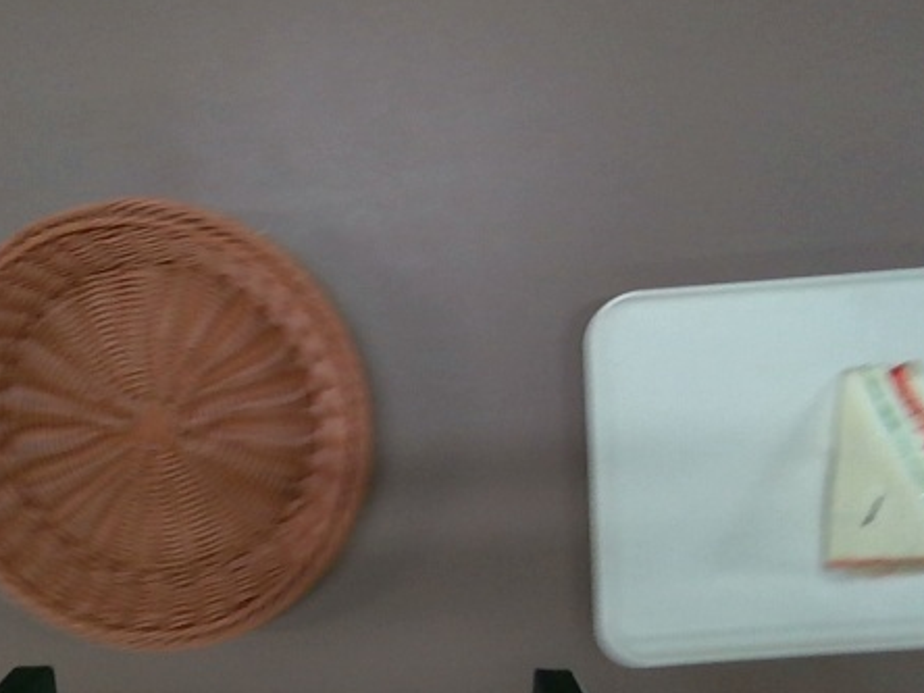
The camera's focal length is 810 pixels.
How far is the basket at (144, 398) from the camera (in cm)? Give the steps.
Real size ≈ 29.0 cm
Edges: (146, 200), (146, 648)
Size in pixels = 648 − 200 = 448 px
Depth = focal length × real size / size in pixels = 810 × 29.0 / 448 = 52.4 cm
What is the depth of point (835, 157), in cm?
52.9
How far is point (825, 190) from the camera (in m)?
0.53
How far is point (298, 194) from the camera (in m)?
0.54
